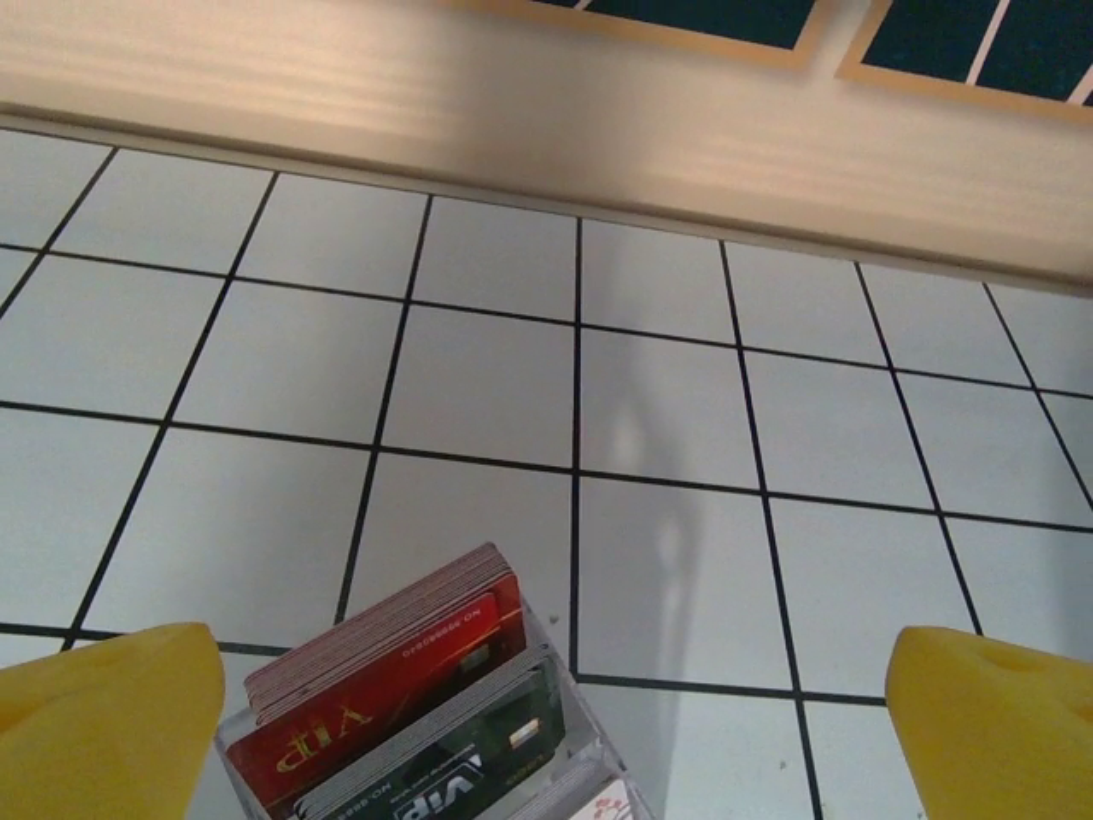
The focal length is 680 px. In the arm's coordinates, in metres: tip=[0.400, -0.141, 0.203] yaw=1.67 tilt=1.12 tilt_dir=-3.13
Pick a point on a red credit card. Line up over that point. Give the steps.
Red credit card: at (344, 721)
Going straight down, the gripper lands at: (461, 806)
Error right in the picture ≈ -0.037 m
Error up in the picture ≈ 0.018 m
Picture right, in the arm's axes = (cos(yaw), sin(yaw)) = (cos(1.67), sin(1.67)) = (-0.099, 0.995)
Picture up, in the arm's axes = (-sin(yaw), cos(yaw)) = (-0.995, -0.099)
Move = error right × picture right + error up × picture up = -0.037 × (-0.099, 0.995) + 0.018 × (-0.995, -0.099) = (-0.014, -0.039) m
New position = tip + move = (0.400, -0.141) + (-0.014, -0.039) = (0.386, -0.180) m
Length of the move = √((-0.014)² + (-0.039)²) = 0.041 m
Lined up before moving (within 0.02 m)? 0.041 ≥ 0.02, so no
